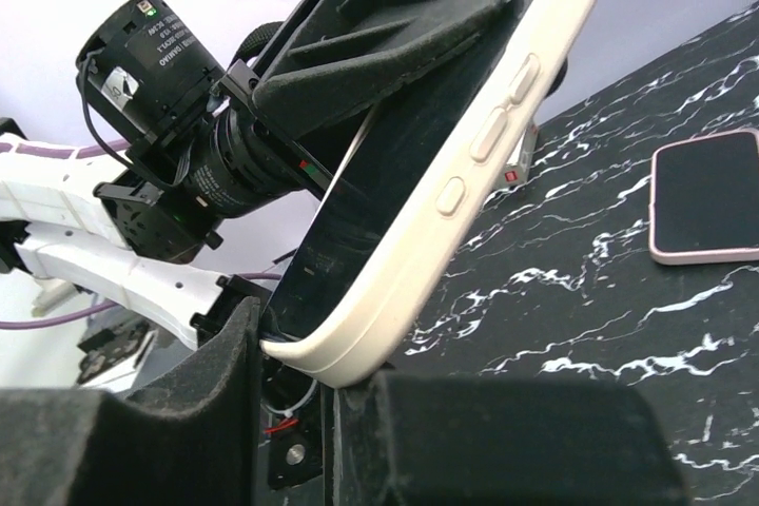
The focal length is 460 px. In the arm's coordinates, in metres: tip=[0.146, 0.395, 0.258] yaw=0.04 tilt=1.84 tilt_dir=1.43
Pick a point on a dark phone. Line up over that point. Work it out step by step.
Dark phone: pixel (708, 194)
Where the gripper would land: below the picture
Offset right in the picture ≈ 0.247 m
Offset up in the picture ≈ 0.219 m
Picture right, in the arm's axes = (cos(yaw), sin(yaw)) = (cos(0.04), sin(0.04)) = (0.999, 0.040)
Picture up, in the arm's axes = (-sin(yaw), cos(yaw)) = (-0.040, 0.999)
Move = offset right × picture right + offset up × picture up = 0.247 × (0.999, 0.040) + 0.219 × (-0.040, 0.999) = (0.238, 0.229) m
Target = tip + move = (0.146, 0.395) + (0.238, 0.229) = (0.384, 0.624) m
Length of the move = √(0.238² + 0.229²) = 0.330 m
Lined up already (within 0.02 m)? 0.330 ≥ 0.02, so no
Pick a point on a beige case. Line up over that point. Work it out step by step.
Beige case: pixel (346, 350)
Where the gripper would land: below the picture
Offset right in the picture ≈ 0.024 m
Offset up in the picture ≈ -0.046 m (as if seen from straight overhead; perspective puts the point's pixel above the landing spot)
Picture right, in the arm's axes = (cos(yaw), sin(yaw)) = (cos(0.04), sin(0.04)) = (0.999, 0.040)
Picture up, in the arm's axes = (-sin(yaw), cos(yaw)) = (-0.040, 0.999)
Move = offset right × picture right + offset up × picture up = 0.024 × (0.999, 0.040) + (-0.046) × (-0.040, 0.999) = (0.026, -0.045) m
Target = tip + move = (0.146, 0.395) + (0.026, -0.045) = (0.172, 0.350) m
Length of the move = √(0.026² + (-0.045)²) = 0.052 m
Lined up already (within 0.02 m)? 0.052 ≥ 0.02, so no
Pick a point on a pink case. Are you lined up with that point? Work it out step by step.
Pink case: pixel (742, 253)
Where the gripper would land: below the picture
Offset right in the picture ≈ 0.223 m
Offset up in the picture ≈ 0.153 m
Picture right, in the arm's axes = (cos(yaw), sin(yaw)) = (cos(0.04), sin(0.04)) = (0.999, 0.040)
Picture up, in the arm's axes = (-sin(yaw), cos(yaw)) = (-0.040, 0.999)
Move = offset right × picture right + offset up × picture up = 0.223 × (0.999, 0.040) + 0.153 × (-0.040, 0.999) = (0.217, 0.162) m
Target = tip + move = (0.146, 0.395) + (0.217, 0.162) = (0.363, 0.557) m
Length of the move = √(0.217² + 0.162²) = 0.271 m
Lined up (within 0.02 m)? 0.271 ≥ 0.02, so no
